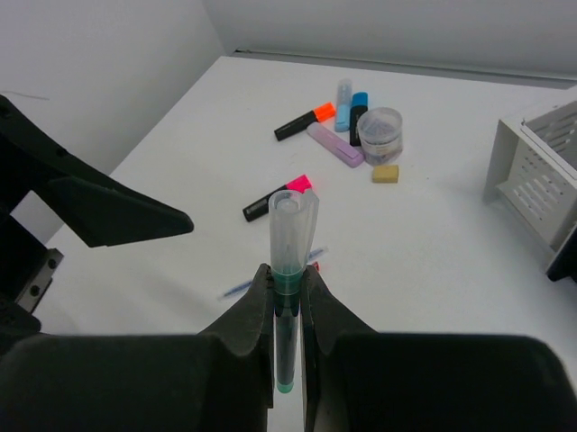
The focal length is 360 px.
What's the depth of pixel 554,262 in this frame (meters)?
Around 0.331m.
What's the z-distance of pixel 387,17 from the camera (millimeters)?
611mm from the camera.
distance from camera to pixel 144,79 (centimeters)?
About 77.8cm from the camera.
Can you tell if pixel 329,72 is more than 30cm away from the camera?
Yep.
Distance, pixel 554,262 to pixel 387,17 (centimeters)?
My estimate is 48.9cm.
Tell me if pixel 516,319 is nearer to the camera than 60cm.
Yep.
